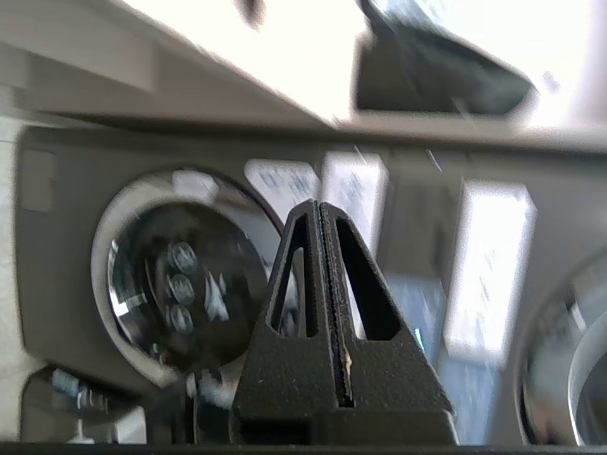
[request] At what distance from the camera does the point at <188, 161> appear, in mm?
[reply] 873
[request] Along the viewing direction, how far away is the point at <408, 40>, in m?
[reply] 0.81
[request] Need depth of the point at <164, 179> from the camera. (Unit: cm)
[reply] 89
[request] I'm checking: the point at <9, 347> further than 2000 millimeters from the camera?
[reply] no
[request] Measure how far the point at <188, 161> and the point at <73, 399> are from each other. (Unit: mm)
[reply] 725
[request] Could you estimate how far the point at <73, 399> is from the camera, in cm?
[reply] 105
